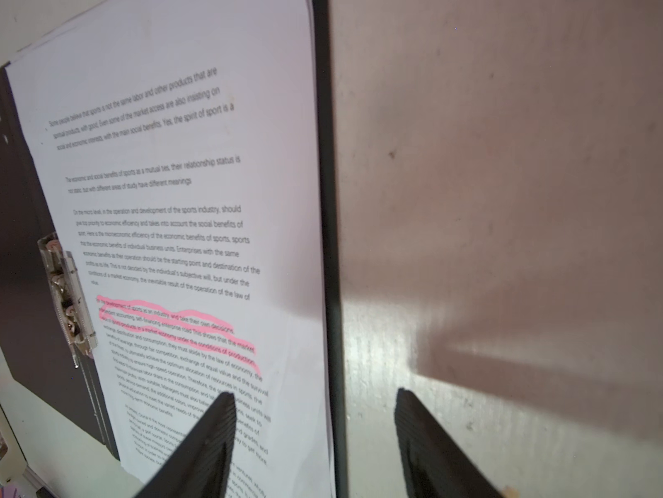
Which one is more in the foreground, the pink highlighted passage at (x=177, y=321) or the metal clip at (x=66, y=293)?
the pink highlighted passage
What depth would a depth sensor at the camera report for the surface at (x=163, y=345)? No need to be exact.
0.17 meters
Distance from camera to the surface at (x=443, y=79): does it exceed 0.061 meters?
yes
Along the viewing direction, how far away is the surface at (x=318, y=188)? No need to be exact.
0.10 meters
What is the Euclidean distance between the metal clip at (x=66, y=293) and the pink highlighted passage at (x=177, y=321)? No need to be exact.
0.12 meters
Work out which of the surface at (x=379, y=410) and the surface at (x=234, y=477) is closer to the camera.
the surface at (x=379, y=410)
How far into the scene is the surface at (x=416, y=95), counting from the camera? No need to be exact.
0.08 meters
